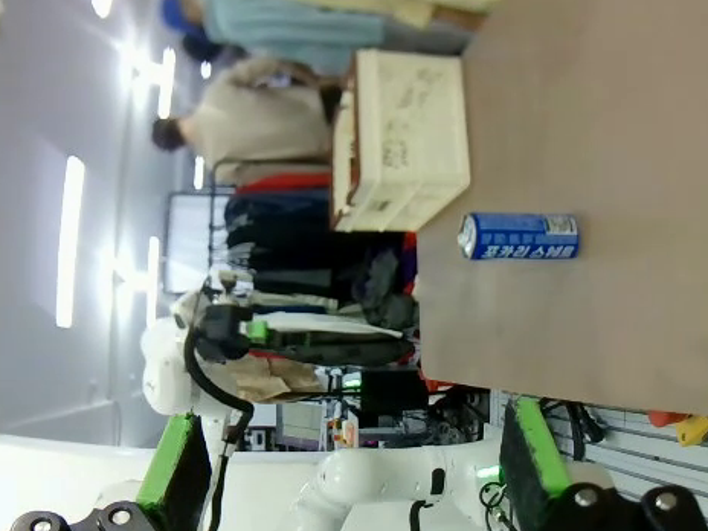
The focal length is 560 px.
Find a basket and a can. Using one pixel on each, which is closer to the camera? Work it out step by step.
Basket: pixel (408, 141), depth ~ 91.4 cm
Can: pixel (521, 237), depth ~ 57.6 cm
Compare the depths: 57.6 < 91.4
Closer to the camera: can
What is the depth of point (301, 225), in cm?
196.4
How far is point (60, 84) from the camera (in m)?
2.704
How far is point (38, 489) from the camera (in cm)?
151.0
